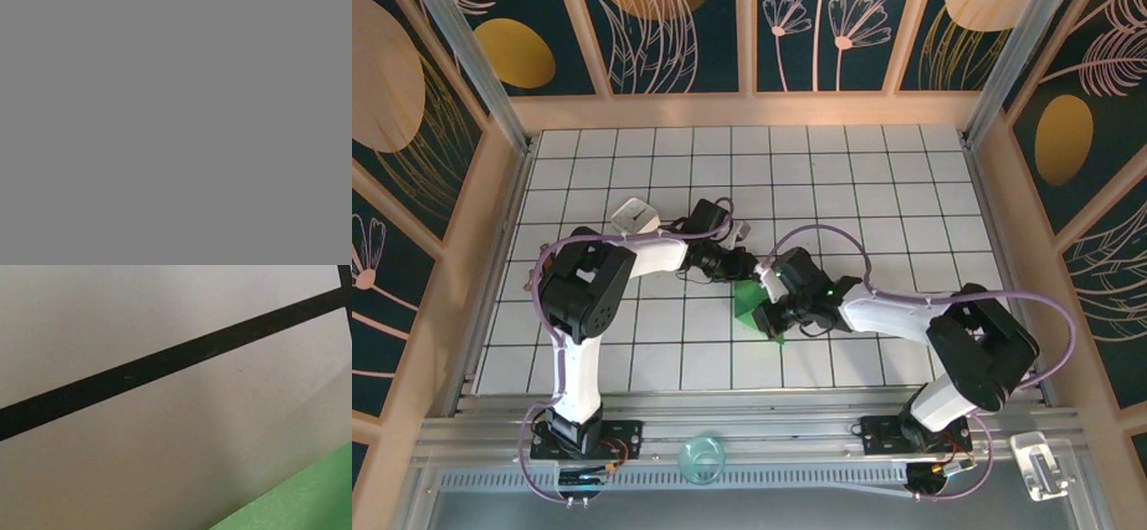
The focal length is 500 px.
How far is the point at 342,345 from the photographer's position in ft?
0.34

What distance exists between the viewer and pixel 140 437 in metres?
0.08

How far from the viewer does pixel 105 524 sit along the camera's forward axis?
0.08 meters

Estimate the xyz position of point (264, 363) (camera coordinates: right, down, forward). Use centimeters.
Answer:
(1.7, -0.6, 9.4)

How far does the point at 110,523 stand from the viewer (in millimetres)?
80

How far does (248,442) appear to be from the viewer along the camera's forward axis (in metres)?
0.09

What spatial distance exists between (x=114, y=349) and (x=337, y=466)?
0.05m

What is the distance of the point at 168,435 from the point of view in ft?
0.28

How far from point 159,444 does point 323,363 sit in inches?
1.58

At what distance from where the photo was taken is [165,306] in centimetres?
8.4

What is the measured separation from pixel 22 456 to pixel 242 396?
3.9 centimetres

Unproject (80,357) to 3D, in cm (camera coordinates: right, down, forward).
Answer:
(-1.3, -0.6, 7.7)

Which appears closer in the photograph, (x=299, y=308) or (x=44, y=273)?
(x=44, y=273)

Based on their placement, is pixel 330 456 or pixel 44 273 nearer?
pixel 44 273

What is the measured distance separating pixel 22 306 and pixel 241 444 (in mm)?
42

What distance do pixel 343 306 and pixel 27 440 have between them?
68 millimetres

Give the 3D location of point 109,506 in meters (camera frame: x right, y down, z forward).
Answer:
(-0.010, 0.017, 0.079)

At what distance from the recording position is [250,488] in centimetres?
9.3

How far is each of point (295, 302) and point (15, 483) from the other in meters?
0.06

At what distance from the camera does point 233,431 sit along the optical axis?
0.298ft

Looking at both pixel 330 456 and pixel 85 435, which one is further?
pixel 330 456
